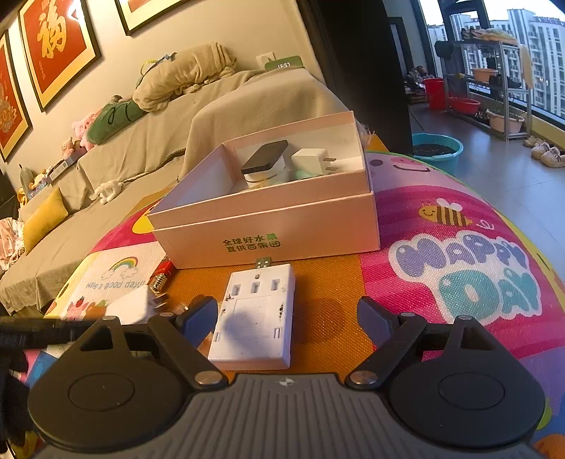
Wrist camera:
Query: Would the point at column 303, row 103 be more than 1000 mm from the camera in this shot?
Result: Nope.
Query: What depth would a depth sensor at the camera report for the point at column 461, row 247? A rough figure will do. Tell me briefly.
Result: I'd say 171 mm.
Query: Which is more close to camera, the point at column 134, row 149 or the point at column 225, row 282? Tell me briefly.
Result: The point at column 225, row 282 is closer to the camera.
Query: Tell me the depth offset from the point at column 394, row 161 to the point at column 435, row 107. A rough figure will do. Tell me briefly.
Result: The gap is 1842 mm.
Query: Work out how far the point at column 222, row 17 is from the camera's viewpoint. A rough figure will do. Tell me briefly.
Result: That's 905 mm.
